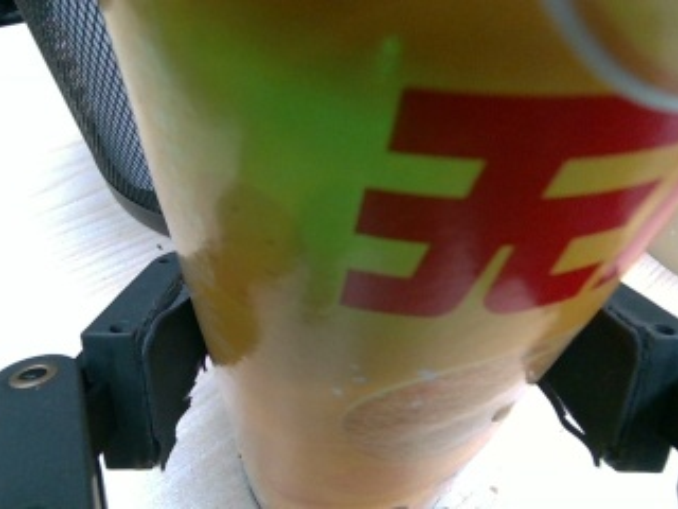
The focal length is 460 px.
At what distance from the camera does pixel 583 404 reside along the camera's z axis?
8.2 cm

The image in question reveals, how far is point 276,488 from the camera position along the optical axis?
9.4cm

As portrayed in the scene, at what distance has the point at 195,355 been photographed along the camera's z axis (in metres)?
0.085

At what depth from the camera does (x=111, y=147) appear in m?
0.197

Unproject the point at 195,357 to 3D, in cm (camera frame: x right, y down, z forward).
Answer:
(-2.7, 1.9, 8.5)

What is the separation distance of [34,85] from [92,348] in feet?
1.070

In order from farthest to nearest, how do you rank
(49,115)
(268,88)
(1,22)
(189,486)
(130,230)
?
(1,22) → (49,115) → (130,230) → (189,486) → (268,88)

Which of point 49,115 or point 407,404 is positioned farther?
point 49,115

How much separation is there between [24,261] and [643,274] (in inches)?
11.48

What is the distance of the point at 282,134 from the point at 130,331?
4.7 centimetres

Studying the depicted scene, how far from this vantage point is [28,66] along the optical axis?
1.070 feet

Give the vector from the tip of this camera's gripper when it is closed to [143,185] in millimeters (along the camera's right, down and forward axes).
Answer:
(-96, -39, 94)

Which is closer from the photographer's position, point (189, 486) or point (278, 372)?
point (278, 372)

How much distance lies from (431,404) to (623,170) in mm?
38

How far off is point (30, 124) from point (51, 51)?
13.7 centimetres

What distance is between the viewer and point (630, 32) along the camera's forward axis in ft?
0.095

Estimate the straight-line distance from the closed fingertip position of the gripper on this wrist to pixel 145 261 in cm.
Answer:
13.9

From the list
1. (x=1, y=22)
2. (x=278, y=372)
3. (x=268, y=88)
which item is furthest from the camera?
(x=1, y=22)

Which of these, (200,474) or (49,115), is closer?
(200,474)

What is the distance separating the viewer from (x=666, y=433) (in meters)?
0.073

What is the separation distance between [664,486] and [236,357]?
168mm

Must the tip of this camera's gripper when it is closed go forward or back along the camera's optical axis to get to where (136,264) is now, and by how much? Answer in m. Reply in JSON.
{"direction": "forward", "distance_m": 0.098}

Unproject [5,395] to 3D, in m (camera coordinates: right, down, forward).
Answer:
(-0.044, 0.018, 0.058)

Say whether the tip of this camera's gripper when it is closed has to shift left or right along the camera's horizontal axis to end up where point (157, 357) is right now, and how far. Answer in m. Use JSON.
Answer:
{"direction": "left", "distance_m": 0.034}

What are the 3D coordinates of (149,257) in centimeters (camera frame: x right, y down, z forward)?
(-9.0, 0.2, 21.5)

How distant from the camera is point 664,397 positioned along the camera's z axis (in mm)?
72

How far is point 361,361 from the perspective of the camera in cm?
5.4
